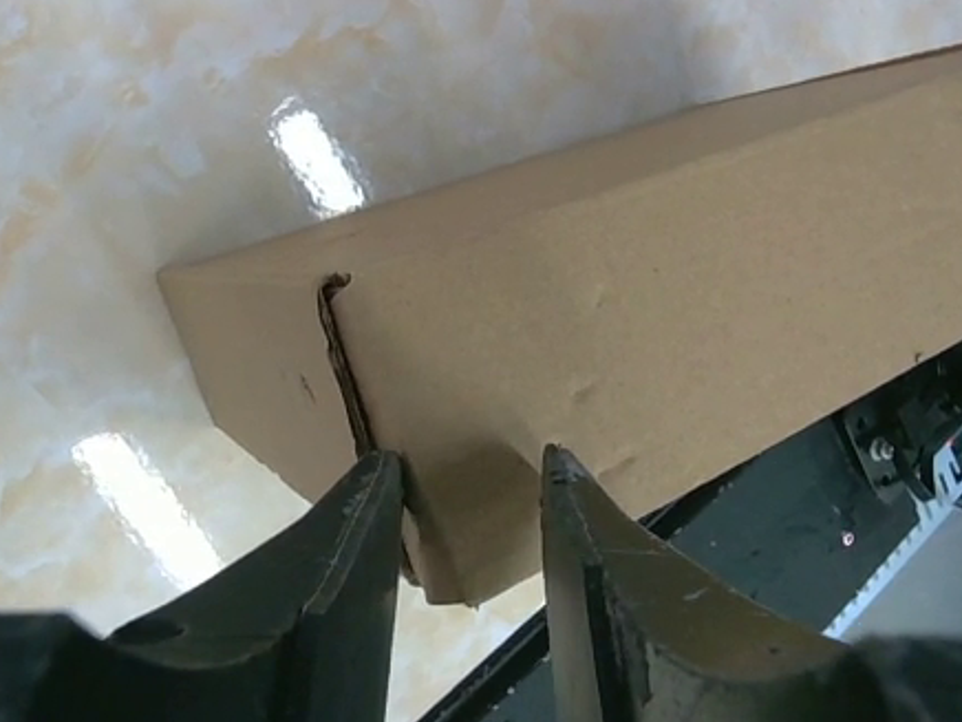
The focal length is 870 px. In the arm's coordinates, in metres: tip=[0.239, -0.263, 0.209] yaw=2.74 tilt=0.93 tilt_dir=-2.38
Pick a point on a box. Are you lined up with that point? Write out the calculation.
Box: at (740, 270)
Spot straight below the gripper: (469, 470)
Gap right in the image ≈ 0.064 m
Gap up in the image ≈ 0.036 m
Image right, in the arm's axes = (cos(yaw), sin(yaw)) = (cos(2.74), sin(2.74)) = (-0.920, 0.391)
Image up, in the arm's axes = (-sin(yaw), cos(yaw)) = (-0.391, -0.920)
Move = gap right × image right + gap up × image up = 0.064 × (-0.920, 0.391) + 0.036 × (-0.391, -0.920) = (-0.073, -0.008) m
New position = tip + move = (0.239, -0.263) + (-0.073, -0.008) = (0.166, -0.271) m
Distance to move = √((-0.073)² + (-0.008)²) = 0.073 m
Lined up (within 0.02 m)? 0.073 ≥ 0.02, so no
